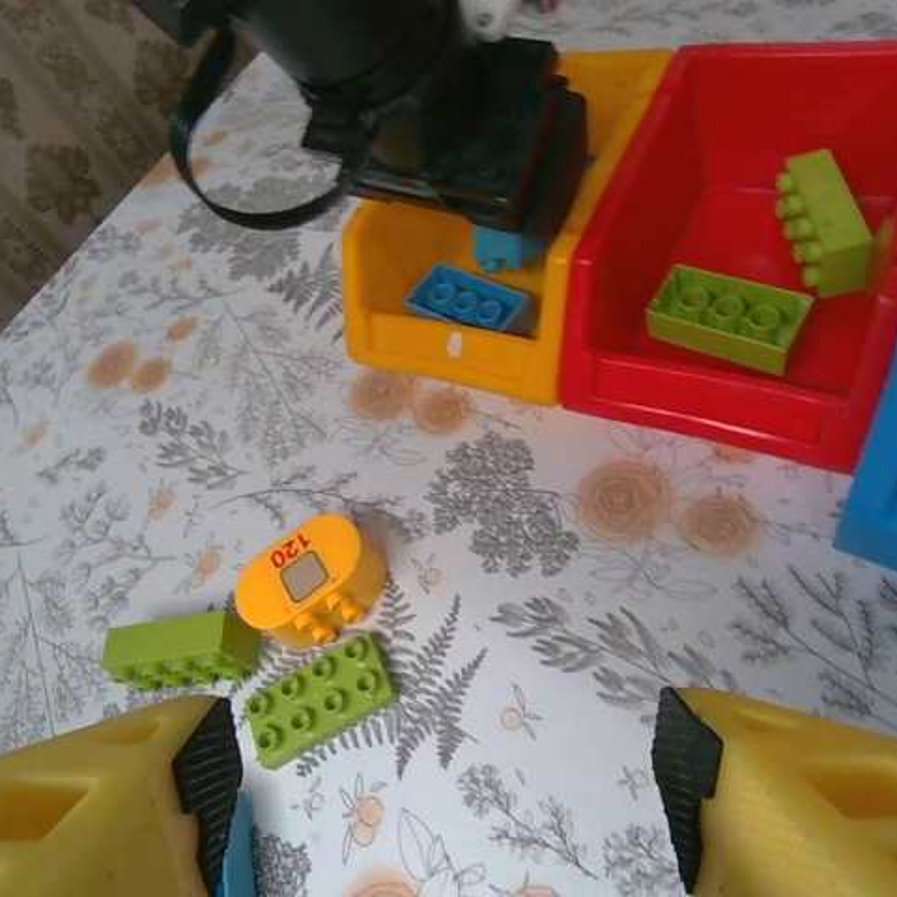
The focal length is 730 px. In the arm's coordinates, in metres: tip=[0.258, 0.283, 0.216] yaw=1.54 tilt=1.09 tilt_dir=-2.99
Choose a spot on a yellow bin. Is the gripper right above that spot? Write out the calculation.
Yellow bin: pixel (397, 242)
Where the gripper would land: (639, 869)
Gap right in the image ≈ -0.067 m
Gap up in the image ≈ 0.282 m
Image right, in the arm's axes = (cos(yaw), sin(yaw)) = (cos(1.54), sin(1.54)) = (0.031, 1.000)
Image up, in the arm's axes = (-sin(yaw), cos(yaw)) = (-1.000, 0.031)
Move = gap right × image right + gap up × image up = -0.067 × (0.031, 1.000) + 0.282 × (-1.000, 0.031) = (-0.284, -0.058) m
Goal = tip + move = (0.258, 0.283) + (-0.284, -0.058) = (-0.026, 0.225) m
Distance to move = √((-0.284)² + (-0.058)²) = 0.290 m
Lined up (within 0.02 m)? 0.290 ≥ 0.02, so no
